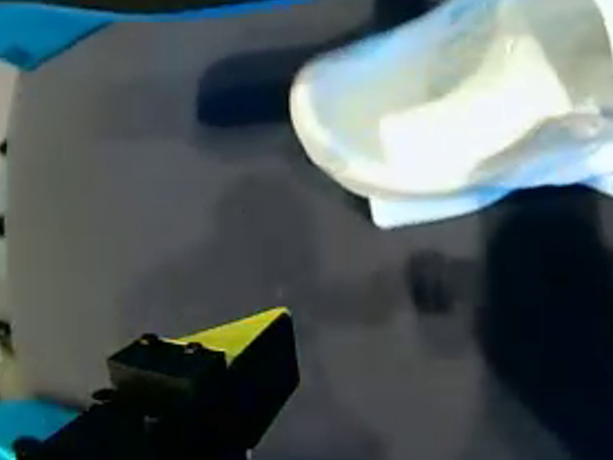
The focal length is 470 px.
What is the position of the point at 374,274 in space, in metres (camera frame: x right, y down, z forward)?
(0.042, 0.028, 0.299)

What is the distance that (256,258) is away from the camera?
0.34m

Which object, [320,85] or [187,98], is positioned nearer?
[320,85]

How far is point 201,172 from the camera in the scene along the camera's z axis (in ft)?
1.22

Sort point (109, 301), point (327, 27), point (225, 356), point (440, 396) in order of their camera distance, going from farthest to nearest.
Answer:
point (109, 301) > point (327, 27) > point (440, 396) > point (225, 356)

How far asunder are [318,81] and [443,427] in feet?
0.72

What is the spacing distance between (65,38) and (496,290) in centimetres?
52.3

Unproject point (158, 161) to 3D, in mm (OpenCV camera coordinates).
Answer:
(-131, -53, 395)

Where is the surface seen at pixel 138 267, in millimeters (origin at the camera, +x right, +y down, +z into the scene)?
(-150, 37, 398)

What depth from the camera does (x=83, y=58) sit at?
0.47 meters

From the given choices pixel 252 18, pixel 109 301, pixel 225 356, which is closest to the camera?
pixel 225 356

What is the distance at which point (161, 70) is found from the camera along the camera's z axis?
40.7 cm

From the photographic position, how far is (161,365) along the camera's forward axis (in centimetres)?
8.0

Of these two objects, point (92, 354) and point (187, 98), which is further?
point (92, 354)

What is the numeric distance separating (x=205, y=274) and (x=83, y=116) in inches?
9.42

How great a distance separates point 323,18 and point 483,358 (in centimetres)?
26.4

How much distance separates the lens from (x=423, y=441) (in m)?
0.28

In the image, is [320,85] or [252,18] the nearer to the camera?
[320,85]

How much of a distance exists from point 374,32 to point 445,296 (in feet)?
0.62

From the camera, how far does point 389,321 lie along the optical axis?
11.53 inches

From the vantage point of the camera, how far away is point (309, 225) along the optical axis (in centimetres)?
32.2

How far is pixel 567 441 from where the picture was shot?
0.781 ft

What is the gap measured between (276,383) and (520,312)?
20.1cm
